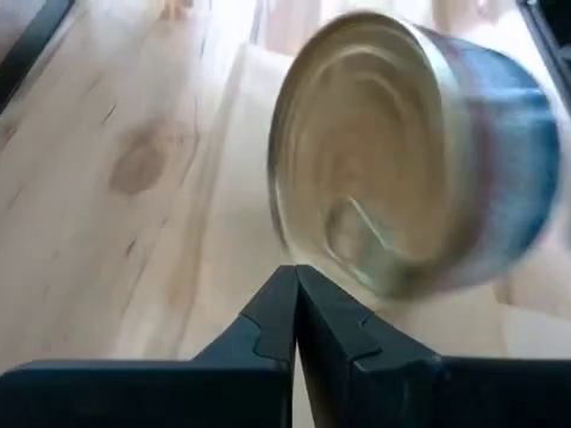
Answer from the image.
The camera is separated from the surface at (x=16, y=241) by 11.6 cm.
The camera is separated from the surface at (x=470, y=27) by 29.7 cm.
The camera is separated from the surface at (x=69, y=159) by 13.7 cm.
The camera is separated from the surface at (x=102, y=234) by 12.6 cm.
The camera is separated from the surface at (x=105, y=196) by 13.4 cm.
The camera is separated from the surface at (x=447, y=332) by 14.8 cm.
